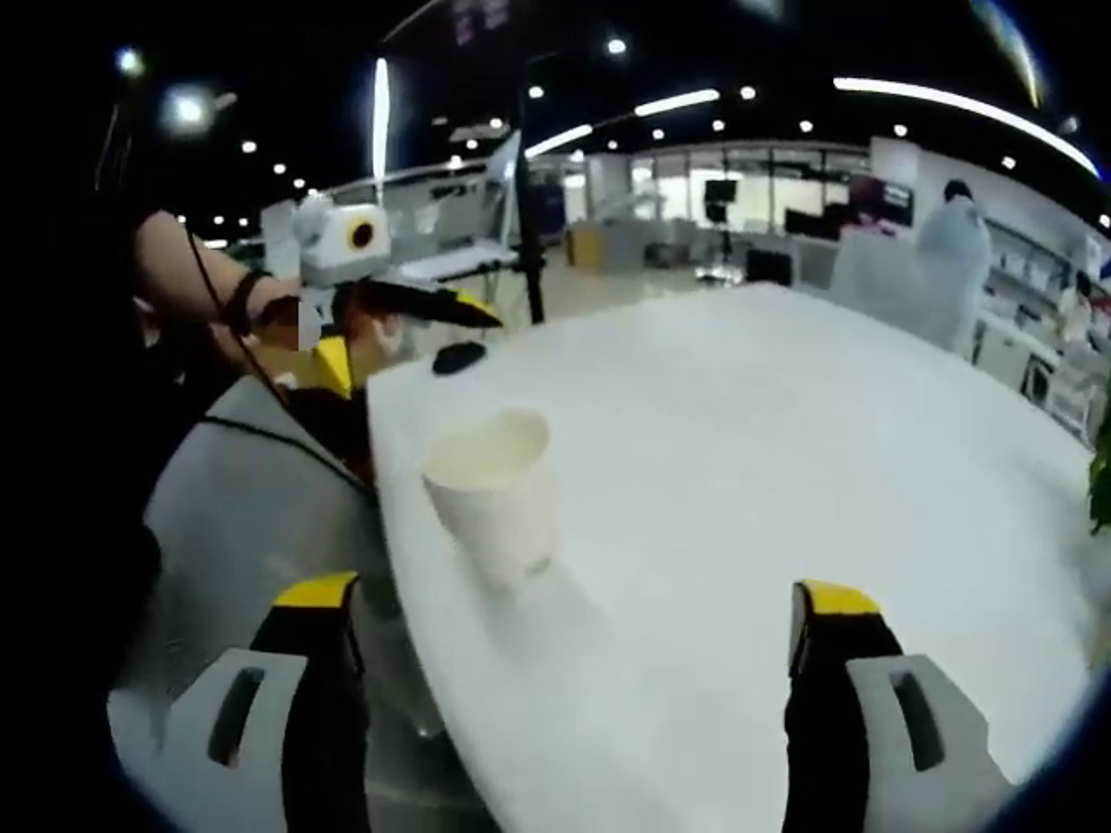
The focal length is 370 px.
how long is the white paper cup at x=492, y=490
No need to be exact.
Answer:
4 in.
